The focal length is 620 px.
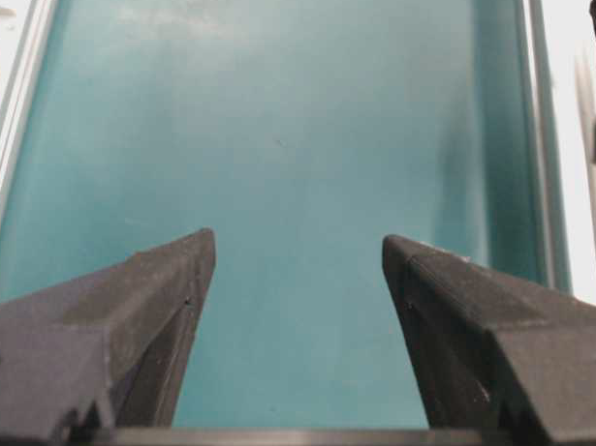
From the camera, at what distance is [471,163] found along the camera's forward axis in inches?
11.68

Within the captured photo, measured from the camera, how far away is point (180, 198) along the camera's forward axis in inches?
11.04

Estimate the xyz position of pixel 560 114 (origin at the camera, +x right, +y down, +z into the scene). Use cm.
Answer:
(11.8, -4.9, 27.9)

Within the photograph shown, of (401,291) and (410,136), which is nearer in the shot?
(401,291)

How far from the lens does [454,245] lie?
0.282m

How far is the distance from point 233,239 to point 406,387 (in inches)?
3.86

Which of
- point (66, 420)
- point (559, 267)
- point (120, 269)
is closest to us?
point (66, 420)

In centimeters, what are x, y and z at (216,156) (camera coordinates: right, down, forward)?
(-3.8, -3.1, 28.9)

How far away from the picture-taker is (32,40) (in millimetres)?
283

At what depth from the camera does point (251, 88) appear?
0.303m

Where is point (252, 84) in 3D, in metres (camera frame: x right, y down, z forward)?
(-0.022, -0.068, 0.304)

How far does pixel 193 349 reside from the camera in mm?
258

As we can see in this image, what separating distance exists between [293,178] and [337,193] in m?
0.022

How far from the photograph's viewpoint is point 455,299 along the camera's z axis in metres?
0.108

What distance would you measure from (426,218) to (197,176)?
0.108m

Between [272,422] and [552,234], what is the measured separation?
14.3 cm

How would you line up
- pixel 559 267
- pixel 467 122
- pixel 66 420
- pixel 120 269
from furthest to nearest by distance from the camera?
pixel 467 122
pixel 559 267
pixel 120 269
pixel 66 420

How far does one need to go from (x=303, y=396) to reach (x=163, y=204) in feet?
0.344

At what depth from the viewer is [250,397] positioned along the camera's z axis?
253 mm

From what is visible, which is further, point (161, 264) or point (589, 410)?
point (161, 264)

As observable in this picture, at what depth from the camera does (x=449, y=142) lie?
0.984 ft

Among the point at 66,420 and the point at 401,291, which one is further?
the point at 401,291
